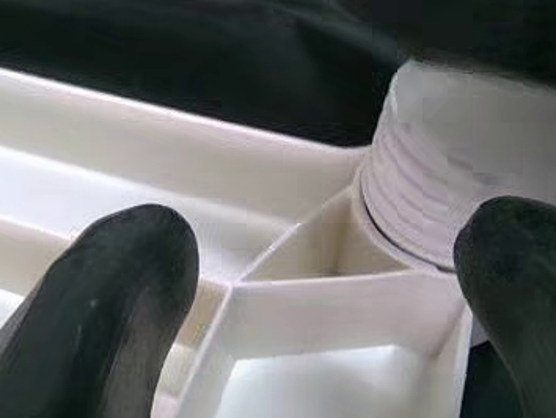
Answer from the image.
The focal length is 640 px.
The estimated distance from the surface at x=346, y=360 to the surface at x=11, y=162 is five inches.
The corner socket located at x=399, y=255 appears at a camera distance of six inches.
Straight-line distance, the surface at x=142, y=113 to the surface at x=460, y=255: five inches.
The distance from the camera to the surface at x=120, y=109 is eight inches.
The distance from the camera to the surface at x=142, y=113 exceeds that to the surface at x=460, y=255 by four inches.
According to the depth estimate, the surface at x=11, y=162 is eight inches from the camera.
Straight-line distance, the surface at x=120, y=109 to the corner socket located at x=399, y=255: four inches.
